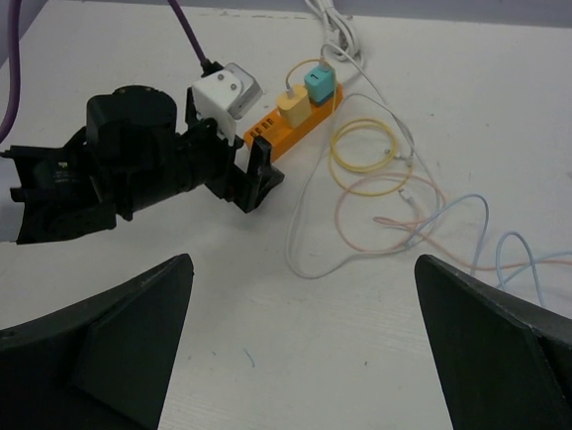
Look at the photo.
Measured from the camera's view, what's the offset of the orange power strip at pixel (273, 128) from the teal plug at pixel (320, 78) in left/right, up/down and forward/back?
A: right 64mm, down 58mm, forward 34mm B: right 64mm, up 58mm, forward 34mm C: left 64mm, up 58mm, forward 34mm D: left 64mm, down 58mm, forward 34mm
D
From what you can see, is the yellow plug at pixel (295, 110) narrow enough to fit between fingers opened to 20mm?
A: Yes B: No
B
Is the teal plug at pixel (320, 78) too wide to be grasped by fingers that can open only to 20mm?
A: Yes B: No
A
